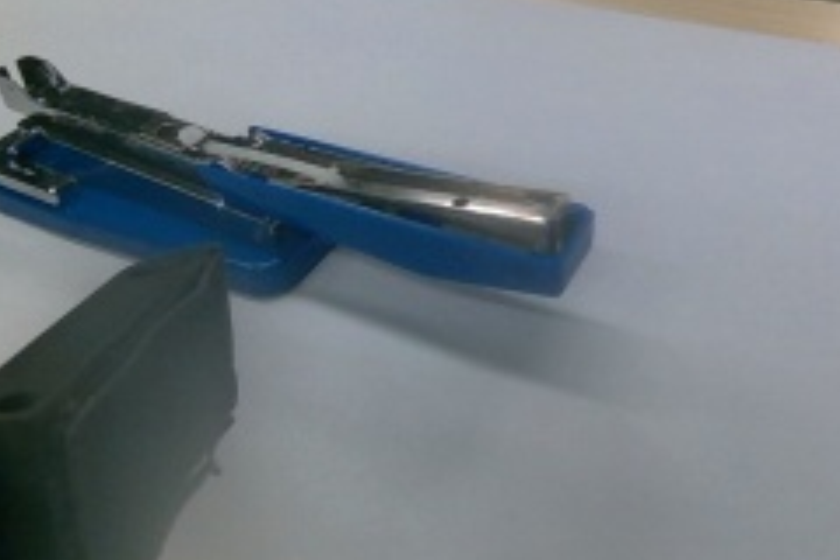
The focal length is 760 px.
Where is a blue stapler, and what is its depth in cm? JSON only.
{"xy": [106, 169], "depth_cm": 24.2}
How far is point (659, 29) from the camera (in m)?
0.346
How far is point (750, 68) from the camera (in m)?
0.315
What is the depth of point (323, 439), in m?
0.181
